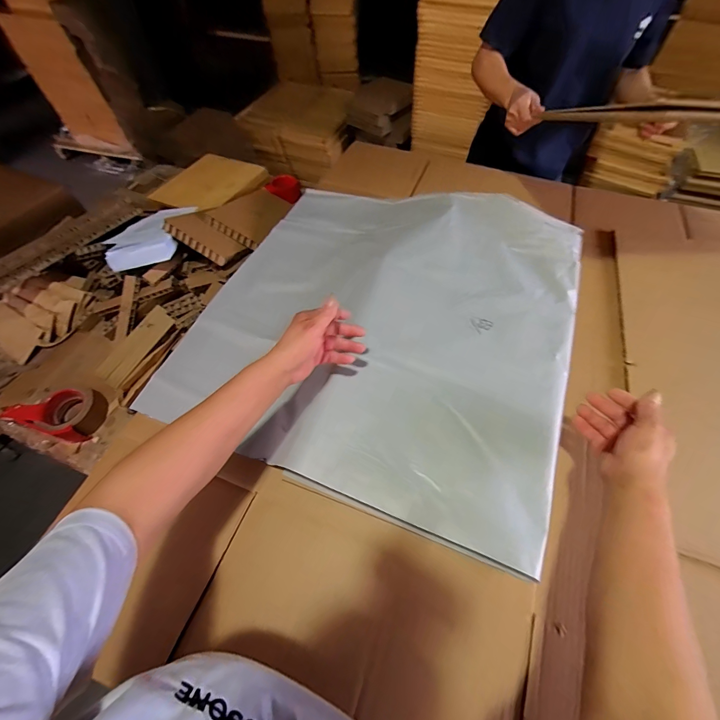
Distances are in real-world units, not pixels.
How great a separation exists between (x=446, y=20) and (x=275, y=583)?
1922 millimetres

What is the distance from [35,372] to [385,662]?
88.6cm

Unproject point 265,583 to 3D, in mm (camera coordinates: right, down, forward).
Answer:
(-132, 313, 477)

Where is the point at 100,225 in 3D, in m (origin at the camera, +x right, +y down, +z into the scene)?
(-0.721, -0.375, 0.950)

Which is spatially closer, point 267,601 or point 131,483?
point 131,483

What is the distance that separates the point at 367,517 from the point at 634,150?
5.810 feet

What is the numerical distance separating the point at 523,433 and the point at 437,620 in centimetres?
27.6

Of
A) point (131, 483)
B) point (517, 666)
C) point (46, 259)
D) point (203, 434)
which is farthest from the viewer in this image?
point (46, 259)

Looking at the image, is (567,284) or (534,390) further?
(567,284)

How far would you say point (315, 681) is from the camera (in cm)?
42.3

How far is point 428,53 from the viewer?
4.708 ft

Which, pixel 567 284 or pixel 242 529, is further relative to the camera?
pixel 567 284

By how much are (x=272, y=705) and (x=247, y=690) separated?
0.074ft

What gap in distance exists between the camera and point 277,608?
46.4 centimetres

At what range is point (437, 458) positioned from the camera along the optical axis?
1.632 ft

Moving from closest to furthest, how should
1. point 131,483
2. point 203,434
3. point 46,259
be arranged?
point 131,483, point 203,434, point 46,259

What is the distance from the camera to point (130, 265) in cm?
79.8

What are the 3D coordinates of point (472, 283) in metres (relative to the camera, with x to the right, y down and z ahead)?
(0.216, -0.146, 0.654)

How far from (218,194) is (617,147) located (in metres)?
1.564

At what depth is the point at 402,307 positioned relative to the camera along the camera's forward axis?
0.621m

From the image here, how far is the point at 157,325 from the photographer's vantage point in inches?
30.99

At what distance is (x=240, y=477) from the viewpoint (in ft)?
1.714

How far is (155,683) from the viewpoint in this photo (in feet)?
0.800
